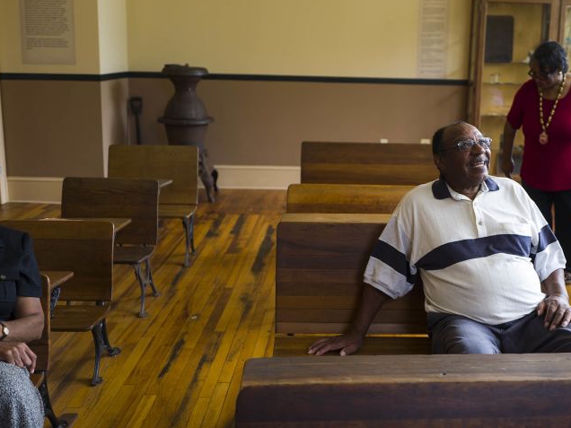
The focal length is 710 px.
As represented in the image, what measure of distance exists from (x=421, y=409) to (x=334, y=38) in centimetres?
604

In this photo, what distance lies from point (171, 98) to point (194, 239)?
81.2 inches

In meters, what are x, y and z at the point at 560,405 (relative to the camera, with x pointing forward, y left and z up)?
(1.40, -0.55, -0.39)

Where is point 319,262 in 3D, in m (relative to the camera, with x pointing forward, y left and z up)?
(2.49, -0.12, -0.17)

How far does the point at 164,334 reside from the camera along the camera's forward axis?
3.69 meters

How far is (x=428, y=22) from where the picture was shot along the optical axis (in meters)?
6.92

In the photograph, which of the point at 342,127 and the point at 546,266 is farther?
the point at 342,127

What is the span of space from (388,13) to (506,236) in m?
5.12

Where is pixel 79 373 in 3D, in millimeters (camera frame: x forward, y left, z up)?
(3220, 892, -696)

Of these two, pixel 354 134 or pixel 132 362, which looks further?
pixel 354 134

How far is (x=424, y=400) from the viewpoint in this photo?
4.61 ft

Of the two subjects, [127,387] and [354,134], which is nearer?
[127,387]

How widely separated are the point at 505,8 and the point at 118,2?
3.68 metres

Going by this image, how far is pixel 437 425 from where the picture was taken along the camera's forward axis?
1.41m

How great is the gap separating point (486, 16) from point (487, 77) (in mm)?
579

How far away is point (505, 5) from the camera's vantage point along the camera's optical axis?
6.54 meters

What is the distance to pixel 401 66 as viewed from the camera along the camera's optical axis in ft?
23.1

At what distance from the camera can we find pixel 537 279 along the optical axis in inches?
92.0

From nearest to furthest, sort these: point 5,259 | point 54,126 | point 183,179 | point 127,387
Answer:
point 5,259, point 127,387, point 183,179, point 54,126

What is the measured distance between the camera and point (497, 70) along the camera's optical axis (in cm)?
669

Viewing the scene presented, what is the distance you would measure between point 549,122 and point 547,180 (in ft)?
1.07

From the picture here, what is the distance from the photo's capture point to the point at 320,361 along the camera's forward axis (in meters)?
1.65

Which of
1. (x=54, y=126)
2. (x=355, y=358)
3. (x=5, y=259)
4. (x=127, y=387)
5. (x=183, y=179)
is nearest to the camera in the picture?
(x=355, y=358)
